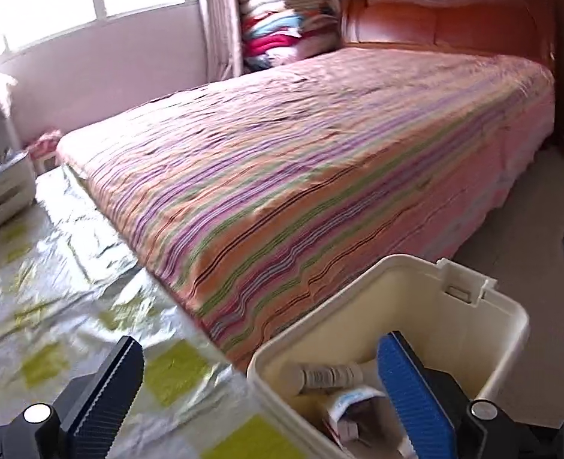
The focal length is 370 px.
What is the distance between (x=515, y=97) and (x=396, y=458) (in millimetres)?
1303

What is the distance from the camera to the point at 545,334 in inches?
30.03

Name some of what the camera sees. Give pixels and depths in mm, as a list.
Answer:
- bed [320, 158]: 638 mm
- desk [34, 313]: 384 mm

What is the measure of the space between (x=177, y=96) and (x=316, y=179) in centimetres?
126.6

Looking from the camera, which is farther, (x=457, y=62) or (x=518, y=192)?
(x=457, y=62)

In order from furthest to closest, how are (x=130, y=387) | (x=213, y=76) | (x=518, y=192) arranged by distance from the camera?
(x=213, y=76), (x=518, y=192), (x=130, y=387)

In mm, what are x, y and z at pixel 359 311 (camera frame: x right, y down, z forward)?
(77, 80, 348)

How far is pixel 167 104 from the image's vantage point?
4.595 feet

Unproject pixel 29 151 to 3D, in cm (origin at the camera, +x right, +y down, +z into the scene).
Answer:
(-166.0, -53.3, 198.3)

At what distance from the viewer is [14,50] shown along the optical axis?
1877 mm

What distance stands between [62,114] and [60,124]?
0.243 feet

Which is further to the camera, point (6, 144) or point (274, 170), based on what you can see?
point (6, 144)

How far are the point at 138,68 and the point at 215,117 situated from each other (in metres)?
2.043

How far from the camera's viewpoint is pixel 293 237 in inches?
20.24

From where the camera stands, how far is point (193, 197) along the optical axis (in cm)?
58.3

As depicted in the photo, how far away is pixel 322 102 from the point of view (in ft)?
3.336

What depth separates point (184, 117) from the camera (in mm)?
1125

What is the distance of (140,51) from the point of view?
8.340 ft
